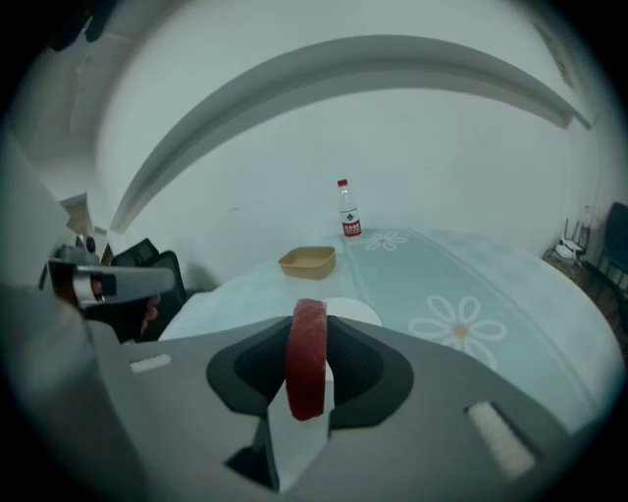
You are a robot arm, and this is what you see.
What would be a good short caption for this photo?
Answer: Gripper view of a flower-patterned table
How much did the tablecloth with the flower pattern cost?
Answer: The photo can't tell us what the tablecloth cost.
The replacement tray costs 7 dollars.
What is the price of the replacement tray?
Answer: The replacement tray costs 7 dollars.
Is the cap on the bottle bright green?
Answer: No, the cap on the bottle is red.
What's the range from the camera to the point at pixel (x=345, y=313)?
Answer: Roughly 25.8 cm from the viewpoint.
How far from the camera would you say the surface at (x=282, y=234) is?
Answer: That's 72.7 cm.
